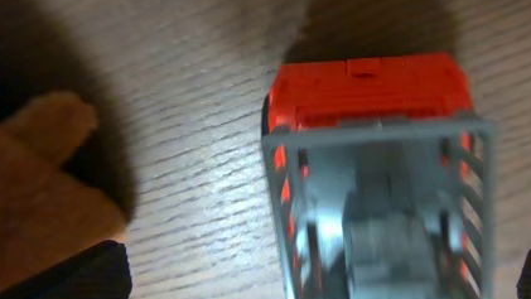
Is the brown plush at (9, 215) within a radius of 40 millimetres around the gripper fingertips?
No.
